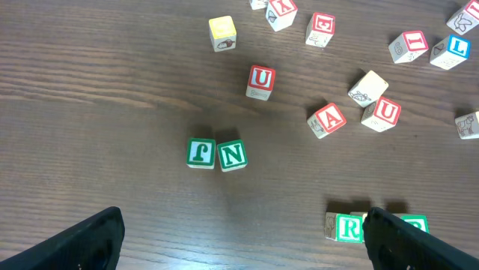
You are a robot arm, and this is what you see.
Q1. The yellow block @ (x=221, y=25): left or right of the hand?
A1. left

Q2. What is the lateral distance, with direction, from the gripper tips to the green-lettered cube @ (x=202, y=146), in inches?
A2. 1.7 in to the left

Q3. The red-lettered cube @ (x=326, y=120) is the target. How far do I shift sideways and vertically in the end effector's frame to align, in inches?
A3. 4.0 in to the right, 1.6 in down

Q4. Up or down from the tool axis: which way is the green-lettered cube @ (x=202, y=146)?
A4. down

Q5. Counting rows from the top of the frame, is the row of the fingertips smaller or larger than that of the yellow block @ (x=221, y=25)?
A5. larger

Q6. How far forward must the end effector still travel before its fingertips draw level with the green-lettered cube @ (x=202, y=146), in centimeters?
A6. around 16.8 cm

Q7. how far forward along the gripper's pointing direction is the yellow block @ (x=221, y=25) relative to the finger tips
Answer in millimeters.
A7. around 270 mm

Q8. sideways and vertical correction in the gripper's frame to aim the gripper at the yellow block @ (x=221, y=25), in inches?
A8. 1.0 in to the left, 2.4 in up

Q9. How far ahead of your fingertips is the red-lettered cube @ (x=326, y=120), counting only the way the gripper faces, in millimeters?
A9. around 199 mm

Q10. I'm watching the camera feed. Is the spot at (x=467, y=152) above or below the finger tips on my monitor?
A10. above

